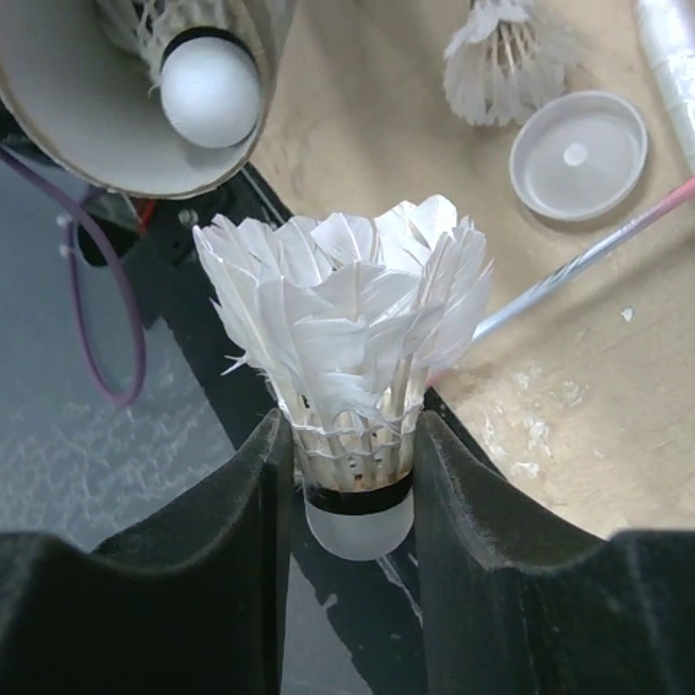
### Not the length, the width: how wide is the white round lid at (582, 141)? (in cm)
It measures about 6.6 cm.

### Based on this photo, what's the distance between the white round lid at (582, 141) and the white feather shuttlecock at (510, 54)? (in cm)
That's roughly 5.6 cm.

